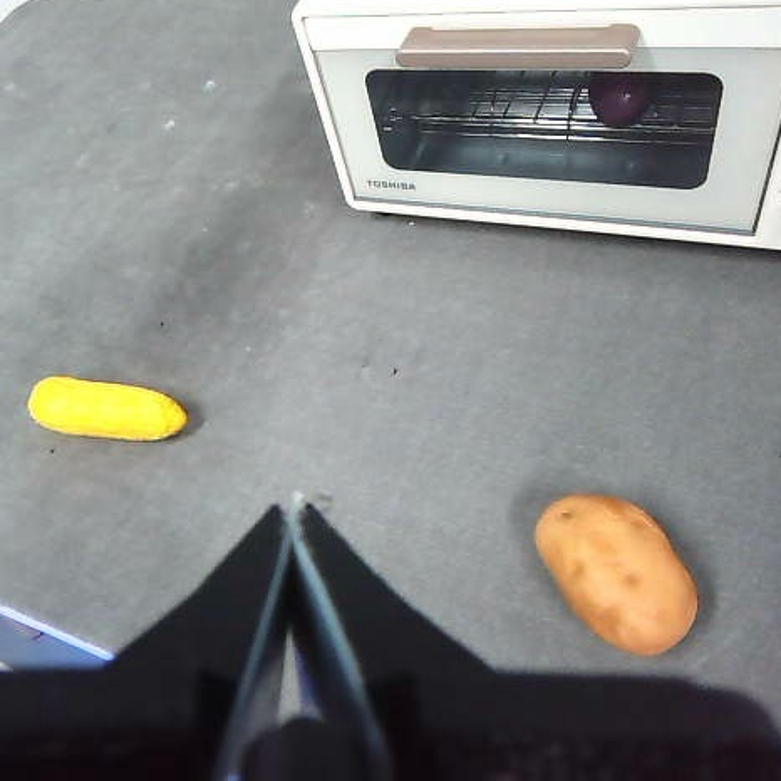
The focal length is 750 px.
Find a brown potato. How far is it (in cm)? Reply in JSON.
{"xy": [615, 572], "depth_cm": 38.2}
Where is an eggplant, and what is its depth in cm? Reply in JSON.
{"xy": [615, 96], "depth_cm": 46.2}
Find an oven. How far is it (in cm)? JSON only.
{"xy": [565, 103], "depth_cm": 48.0}
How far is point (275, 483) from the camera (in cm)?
52.9
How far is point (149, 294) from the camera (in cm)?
67.4
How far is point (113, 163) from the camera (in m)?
0.80
